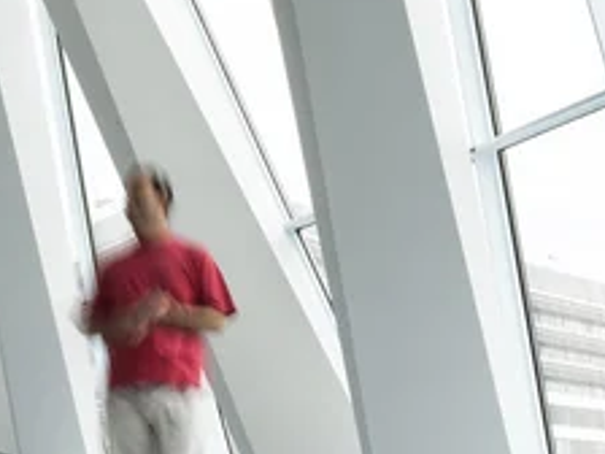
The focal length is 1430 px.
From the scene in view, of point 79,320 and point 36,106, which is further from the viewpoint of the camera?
point 36,106

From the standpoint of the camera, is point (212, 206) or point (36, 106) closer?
point (212, 206)

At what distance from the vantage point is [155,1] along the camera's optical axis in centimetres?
1238

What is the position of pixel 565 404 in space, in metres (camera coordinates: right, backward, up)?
(1.99, -10.65, -1.33)

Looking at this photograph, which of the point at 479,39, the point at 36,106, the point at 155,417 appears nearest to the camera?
the point at 155,417

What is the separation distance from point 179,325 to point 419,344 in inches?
99.7

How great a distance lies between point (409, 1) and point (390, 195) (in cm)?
118

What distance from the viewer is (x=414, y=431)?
8613mm

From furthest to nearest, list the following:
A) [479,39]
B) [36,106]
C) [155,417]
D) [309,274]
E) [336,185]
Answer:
[36,106], [309,274], [479,39], [336,185], [155,417]

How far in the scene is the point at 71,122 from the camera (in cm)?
1747

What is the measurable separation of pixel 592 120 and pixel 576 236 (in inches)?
34.5

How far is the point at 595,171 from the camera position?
10.1 metres

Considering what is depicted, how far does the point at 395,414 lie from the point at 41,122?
8113 millimetres

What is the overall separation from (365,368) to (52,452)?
26.7ft

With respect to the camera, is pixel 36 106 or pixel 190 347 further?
pixel 36 106

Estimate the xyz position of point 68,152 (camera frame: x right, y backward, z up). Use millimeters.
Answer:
(-2854, -17632, 898)

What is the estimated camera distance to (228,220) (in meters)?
11.7

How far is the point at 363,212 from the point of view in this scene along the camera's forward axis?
8755 millimetres

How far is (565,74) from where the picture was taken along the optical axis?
32.9 feet

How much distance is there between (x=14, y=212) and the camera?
51.0 feet

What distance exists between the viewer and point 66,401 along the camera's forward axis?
15.9 m

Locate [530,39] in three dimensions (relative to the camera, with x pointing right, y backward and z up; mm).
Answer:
(1627, -10225, 1332)

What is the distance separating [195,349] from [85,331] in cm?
52
